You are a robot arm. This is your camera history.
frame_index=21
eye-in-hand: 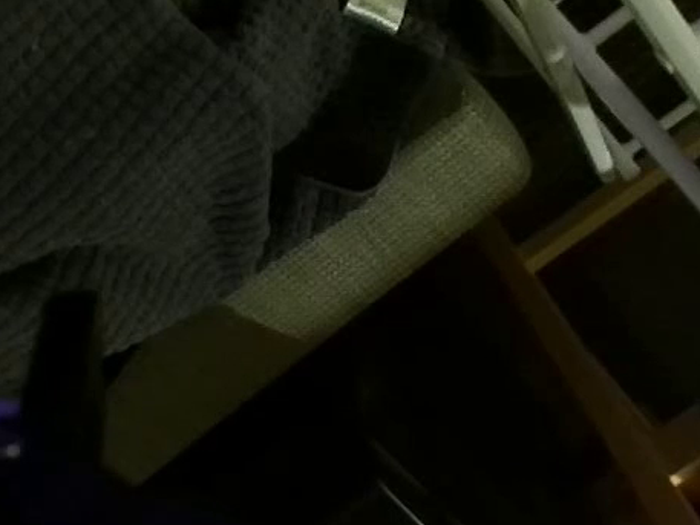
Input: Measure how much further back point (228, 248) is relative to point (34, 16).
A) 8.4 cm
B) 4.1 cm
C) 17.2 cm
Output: C
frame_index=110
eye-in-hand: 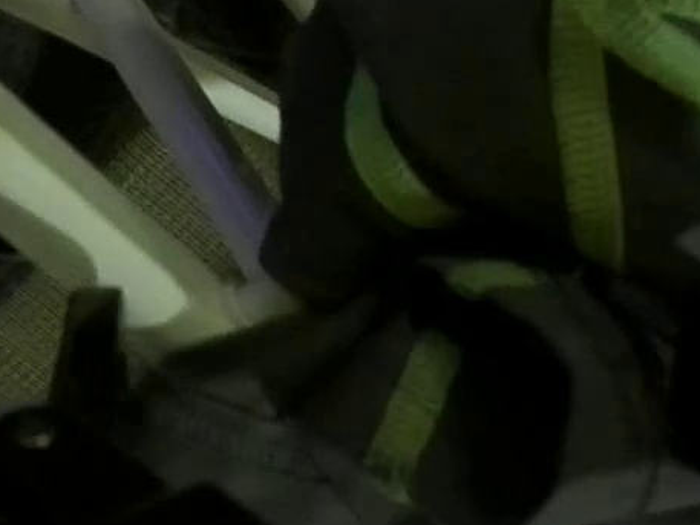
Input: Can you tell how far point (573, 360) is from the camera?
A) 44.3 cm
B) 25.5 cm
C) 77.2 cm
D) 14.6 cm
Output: D
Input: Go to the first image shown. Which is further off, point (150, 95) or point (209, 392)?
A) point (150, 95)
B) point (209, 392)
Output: B
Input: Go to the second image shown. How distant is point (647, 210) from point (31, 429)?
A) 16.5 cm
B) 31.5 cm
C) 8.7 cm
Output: C
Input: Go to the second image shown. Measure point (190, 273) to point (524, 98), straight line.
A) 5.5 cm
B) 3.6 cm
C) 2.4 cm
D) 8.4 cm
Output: A
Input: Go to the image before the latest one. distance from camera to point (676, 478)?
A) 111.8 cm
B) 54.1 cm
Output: A
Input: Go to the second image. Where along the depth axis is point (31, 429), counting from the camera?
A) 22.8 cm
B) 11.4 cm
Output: B
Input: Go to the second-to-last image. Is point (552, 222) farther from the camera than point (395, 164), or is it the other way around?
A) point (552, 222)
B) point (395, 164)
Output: A
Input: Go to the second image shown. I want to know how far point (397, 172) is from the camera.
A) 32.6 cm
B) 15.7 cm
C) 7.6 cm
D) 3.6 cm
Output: B
